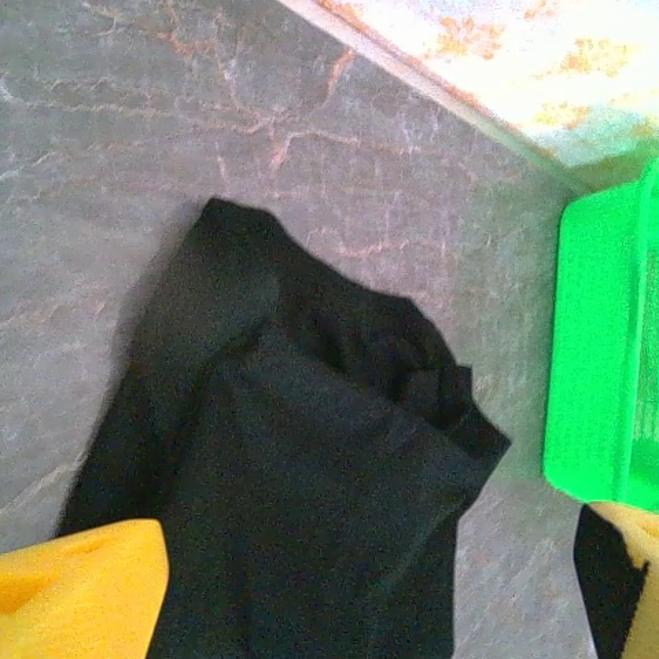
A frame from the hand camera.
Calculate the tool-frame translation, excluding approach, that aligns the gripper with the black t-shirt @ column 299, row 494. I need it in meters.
left: 0.038, down: 0.144
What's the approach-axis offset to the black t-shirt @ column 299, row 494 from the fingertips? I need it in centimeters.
16.4
